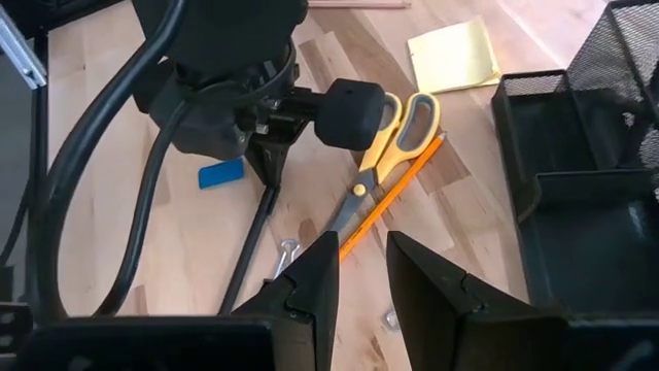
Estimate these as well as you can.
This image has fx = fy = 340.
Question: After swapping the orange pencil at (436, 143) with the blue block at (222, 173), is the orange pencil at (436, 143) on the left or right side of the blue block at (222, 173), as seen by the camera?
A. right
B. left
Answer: B

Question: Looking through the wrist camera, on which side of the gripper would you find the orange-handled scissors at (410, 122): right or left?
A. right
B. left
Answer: A

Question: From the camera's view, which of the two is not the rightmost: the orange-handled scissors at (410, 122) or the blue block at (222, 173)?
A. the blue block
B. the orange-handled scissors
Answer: A

